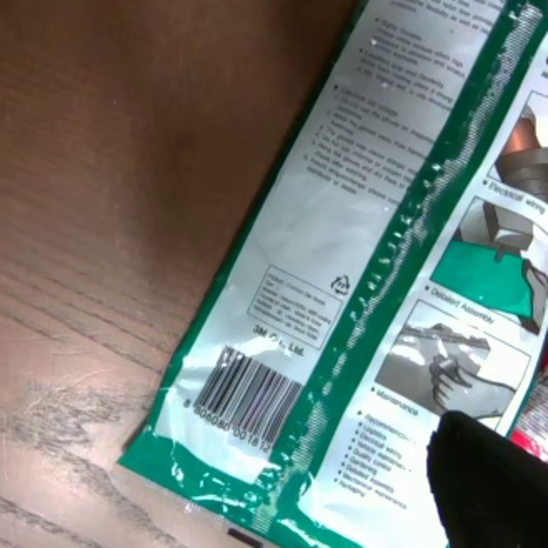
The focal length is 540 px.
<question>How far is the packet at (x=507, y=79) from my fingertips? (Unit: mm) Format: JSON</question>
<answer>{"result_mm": 199}</answer>
